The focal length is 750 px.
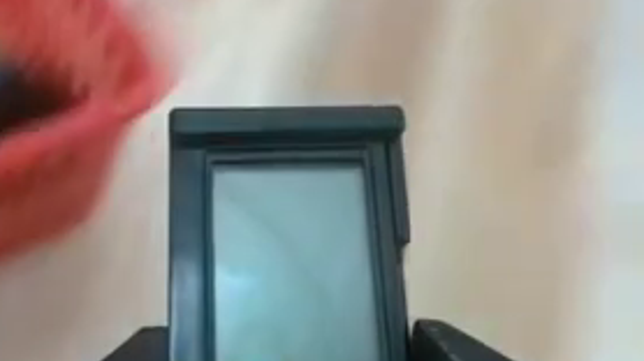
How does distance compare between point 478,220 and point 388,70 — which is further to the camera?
point 388,70

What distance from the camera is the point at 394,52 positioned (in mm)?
215

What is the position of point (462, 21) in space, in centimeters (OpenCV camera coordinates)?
(4.0, -4.6, 22.7)

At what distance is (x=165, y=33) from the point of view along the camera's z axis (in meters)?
0.203

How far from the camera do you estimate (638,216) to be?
20.1 cm

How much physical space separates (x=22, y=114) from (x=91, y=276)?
1.58 inches

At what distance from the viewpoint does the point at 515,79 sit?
0.717 feet

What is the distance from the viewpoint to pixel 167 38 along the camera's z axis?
0.663 feet

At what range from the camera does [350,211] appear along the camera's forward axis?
4.15 inches

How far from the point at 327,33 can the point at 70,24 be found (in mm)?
88

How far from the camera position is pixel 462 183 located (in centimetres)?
19.6

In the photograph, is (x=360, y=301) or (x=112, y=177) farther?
(x=112, y=177)

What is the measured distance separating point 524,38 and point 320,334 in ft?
0.509

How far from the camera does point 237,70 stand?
0.201 m

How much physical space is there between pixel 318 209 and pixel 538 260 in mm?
99

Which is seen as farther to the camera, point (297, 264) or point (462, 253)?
point (462, 253)

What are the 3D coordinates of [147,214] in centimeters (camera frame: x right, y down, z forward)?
(-4.1, 0.8, 17.3)

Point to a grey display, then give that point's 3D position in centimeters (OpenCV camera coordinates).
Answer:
(290,262), at (-0.4, 1.1, 10.1)
